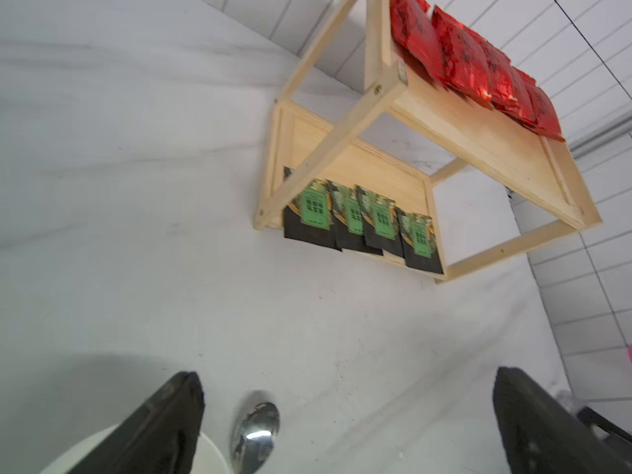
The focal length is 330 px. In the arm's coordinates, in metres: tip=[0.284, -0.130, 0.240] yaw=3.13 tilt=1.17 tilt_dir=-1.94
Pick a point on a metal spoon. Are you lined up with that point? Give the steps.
Metal spoon: at (255, 432)
Where the gripper would land if it went straight down: (144, 408)
Error right in the image ~ 0.082 m
Error up in the image ~ -0.014 m
Image right, in the arm's axes = (cos(yaw), sin(yaw)) = (cos(3.13), sin(3.13)) = (-1.000, 0.012)
Image up, in the arm's axes = (-sin(yaw), cos(yaw)) = (-0.012, -1.000)
Move = error right * image right + error up * image up = 0.082 * (-1.000, 0.012) + (-0.014) * (-0.012, -1.000) = (-0.082, 0.015) m
Target = tip + move = (0.284, -0.130) + (-0.082, 0.015) = (0.202, -0.115) m
Distance to move = sqrt((-0.082)**2 + 0.015**2) = 0.083 m
Lined up (within 0.02 m)? 0.083 >= 0.02, so no
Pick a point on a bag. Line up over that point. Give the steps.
Bag: at (412, 30)
Where the gripper would land if it went straight down: (144, 408)
Error right in the image ~ 0.070 m
Error up in the image ~ 0.229 m
Image right, in the arm's axes = (cos(yaw), sin(yaw)) = (cos(3.13), sin(3.13)) = (-1.000, 0.012)
Image up, in the arm's axes = (-sin(yaw), cos(yaw)) = (-0.012, -1.000)
Move = error right * image right + error up * image up = 0.070 * (-1.000, 0.012) + 0.229 * (-0.012, -1.000) = (-0.073, -0.228) m
Target = tip + move = (0.284, -0.130) + (-0.073, -0.228) = (0.211, -0.358) m
Distance to move = sqrt((-0.073)**2 + (-0.228)**2) = 0.239 m
Lined up before moving (within 0.02 m)? 0.239 >= 0.02, so no
